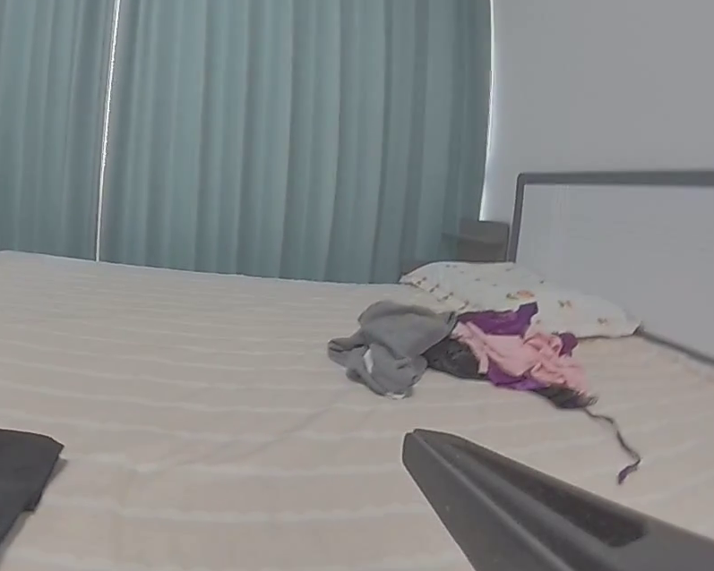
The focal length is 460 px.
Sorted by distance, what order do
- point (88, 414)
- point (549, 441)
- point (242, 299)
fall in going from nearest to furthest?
point (88, 414) → point (549, 441) → point (242, 299)

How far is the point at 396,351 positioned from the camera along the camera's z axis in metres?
0.80

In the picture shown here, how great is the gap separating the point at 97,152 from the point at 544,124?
1789 mm

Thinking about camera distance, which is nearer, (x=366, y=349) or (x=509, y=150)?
(x=366, y=349)

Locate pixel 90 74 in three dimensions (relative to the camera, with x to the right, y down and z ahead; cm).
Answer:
(-105.6, -87.6, 156.8)

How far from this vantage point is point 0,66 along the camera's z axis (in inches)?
56.25

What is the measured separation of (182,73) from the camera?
1687mm

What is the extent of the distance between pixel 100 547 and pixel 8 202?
187.1 cm

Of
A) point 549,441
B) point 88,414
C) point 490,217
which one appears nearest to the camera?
point 88,414

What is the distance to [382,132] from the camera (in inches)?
78.45

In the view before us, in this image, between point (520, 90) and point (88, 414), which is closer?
point (88, 414)

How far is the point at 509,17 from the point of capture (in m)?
1.90

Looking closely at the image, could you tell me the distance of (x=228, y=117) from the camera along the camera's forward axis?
1.79 meters

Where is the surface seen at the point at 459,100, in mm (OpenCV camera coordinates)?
(493, -802, 2071)

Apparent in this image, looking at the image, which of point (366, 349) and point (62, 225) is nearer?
point (366, 349)

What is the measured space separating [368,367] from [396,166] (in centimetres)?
141.4

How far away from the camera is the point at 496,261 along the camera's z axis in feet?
6.59

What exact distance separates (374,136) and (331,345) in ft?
4.27

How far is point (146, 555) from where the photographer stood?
34.2 centimetres

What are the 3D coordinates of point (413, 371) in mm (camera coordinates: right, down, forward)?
(95, 140, 797)

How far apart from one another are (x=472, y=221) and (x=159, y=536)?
6.554 feet

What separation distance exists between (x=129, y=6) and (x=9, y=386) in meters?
1.73

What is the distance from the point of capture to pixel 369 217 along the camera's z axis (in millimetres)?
2063
